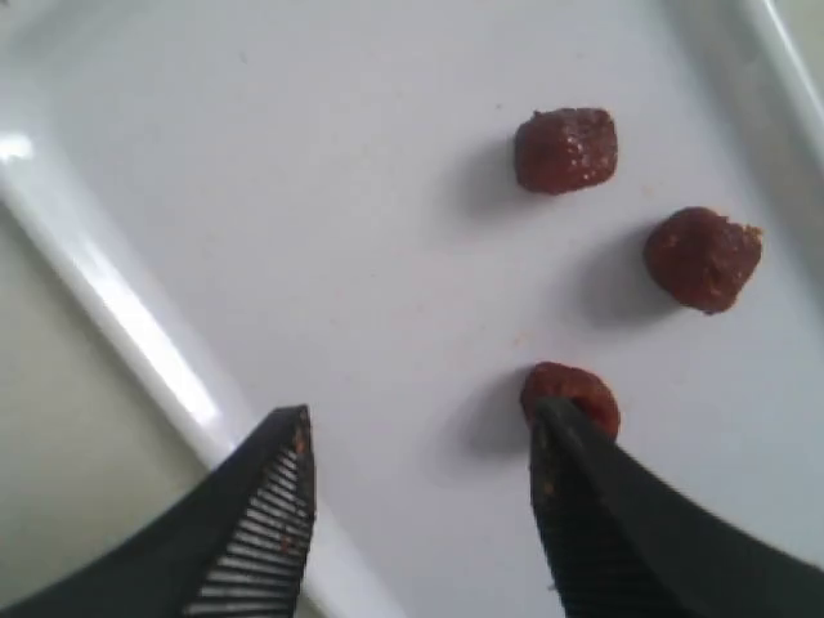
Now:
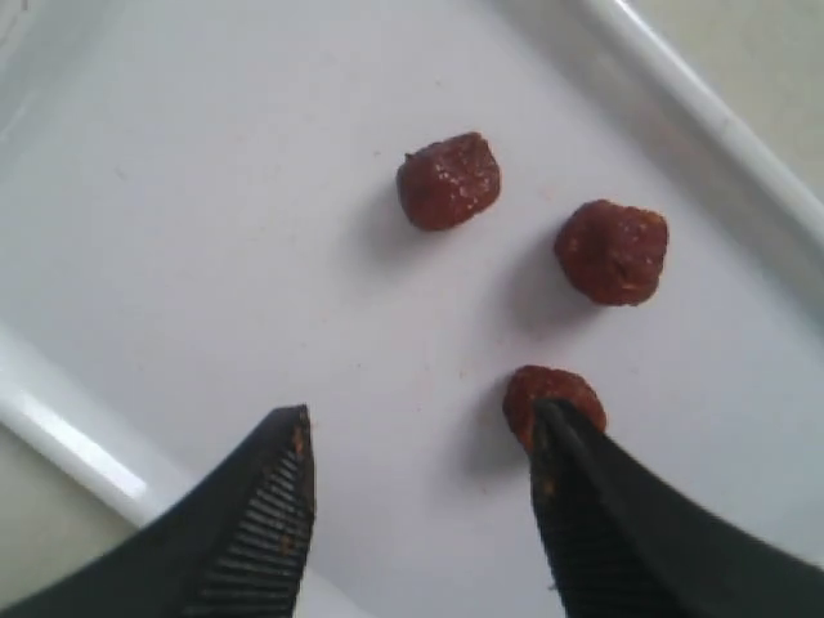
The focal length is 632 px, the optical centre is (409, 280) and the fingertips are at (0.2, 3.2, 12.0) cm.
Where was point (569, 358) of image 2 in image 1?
[622, 351]
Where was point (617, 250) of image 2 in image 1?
[716, 255]
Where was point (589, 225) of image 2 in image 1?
[692, 227]
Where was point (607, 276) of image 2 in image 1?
[698, 277]
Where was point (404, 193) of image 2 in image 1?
[521, 149]
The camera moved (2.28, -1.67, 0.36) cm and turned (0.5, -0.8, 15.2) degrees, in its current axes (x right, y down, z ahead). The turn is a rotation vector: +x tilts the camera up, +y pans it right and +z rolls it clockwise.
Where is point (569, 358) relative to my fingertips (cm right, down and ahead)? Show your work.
Match in image 1: (622, 351)
Lens distortion: small
Corrected for the turn = (622, 351) rotated by (-0.5, 0.8, -15.2) degrees = (644, 297)
Disparity in x = 644 - 569 = 75 px
Pixels from centre = 644 - 409 = 235 px
Depth = (focal length · move right - pixels from centre · move ahead) / disparity = (632 · 2.28 - 235 · 0.36) / 75 = (1440.96 - 84.6) / 75 = 1356.36 / 75 = 18.1 cm
Right of the camera = (x - centre x) · depth / focal length = (569 - 409) · 18.1 / 632 = 4.6 cm
Down from the camera = (y - centre y) · depth / focal length = (358 - 280) · 18.1 / 632 = 2.2 cm
From the fingertips = (right, down, depth) - fingertips = (4.6, 2.2, 18.1) - (0.2, 3.2, 12.0) = (4.4, -1.0, 6.1) cm
Would the fingertips close on that exact spot? no
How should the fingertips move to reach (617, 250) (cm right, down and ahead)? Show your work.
Match in image 1: (716, 255)
Lens distortion: small
Corrected for the turn = (716, 255) rotated by (-0.5, 0.8, -15.2) degrees = (710, 179)
Disparity in x = 710 - 617 = 93 px
Pixels from centre = 710 - 409 = 301 px
Depth = (focal length · move right - pixels from centre · move ahead) / disparity = (632 · 2.28 - 301 · 0.36) / 93 = (1440.96 - 108.36) / 93 = 1332.6 / 93 = 14.3 cm
Right of the camera = (x - centre x) · depth / focal length = (617 - 409) · 14.3 / 632 = 4.7 cm
Down from the camera = (y - centre y) · depth / focal length = (250 - 280) · 14.3 / 632 = -0.7 cm
From the fingertips = (right, down, depth) - fingertips = (4.7, -0.7, 14.3) - (0.2, 3.2, 12.0) = (4.5, -3.9, 2.3) cm
Would the fingertips close on that exact spot? no
